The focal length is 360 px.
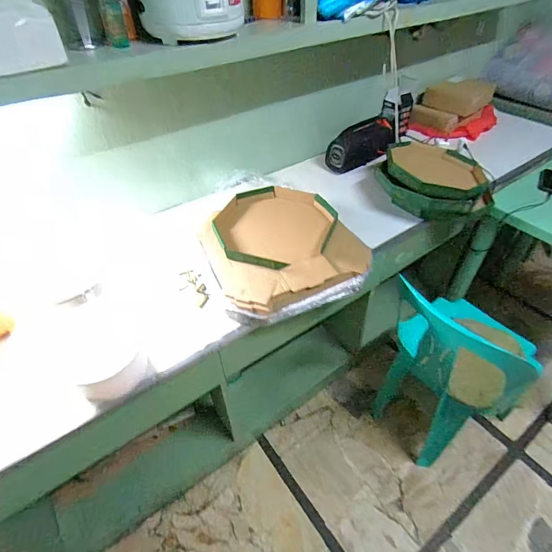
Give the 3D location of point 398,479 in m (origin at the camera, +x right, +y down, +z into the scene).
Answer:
(0.428, 0.711, 1.249)

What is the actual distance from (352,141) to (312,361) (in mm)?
880

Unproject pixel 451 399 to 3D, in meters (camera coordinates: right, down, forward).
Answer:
(0.499, 0.352, 1.014)

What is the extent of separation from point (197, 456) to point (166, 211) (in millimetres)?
875

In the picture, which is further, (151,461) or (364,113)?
(364,113)

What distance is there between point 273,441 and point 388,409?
0.461m

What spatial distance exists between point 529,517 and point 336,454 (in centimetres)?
62.6

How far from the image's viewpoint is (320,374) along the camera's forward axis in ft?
4.873

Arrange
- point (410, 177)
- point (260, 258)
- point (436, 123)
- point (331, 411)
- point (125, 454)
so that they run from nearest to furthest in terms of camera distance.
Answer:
point (260, 258), point (410, 177), point (125, 454), point (331, 411), point (436, 123)

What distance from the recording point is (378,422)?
138.5 centimetres

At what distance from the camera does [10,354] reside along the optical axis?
838 millimetres

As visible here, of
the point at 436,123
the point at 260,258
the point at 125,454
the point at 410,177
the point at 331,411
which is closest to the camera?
the point at 260,258

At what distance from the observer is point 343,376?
1.488m

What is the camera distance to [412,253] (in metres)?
1.197

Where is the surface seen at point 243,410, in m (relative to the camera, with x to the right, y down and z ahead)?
(-0.124, 0.514, 1.361)

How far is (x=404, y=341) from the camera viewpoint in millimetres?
1157

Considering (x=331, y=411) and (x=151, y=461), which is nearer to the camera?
(x=151, y=461)

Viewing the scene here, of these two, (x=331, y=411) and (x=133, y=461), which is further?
(x=331, y=411)

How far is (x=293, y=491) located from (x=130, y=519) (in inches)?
21.61

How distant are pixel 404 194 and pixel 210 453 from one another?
3.712 ft

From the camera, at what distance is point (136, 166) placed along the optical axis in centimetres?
108.1

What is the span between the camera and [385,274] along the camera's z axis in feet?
4.010

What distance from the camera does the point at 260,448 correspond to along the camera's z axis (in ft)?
4.369
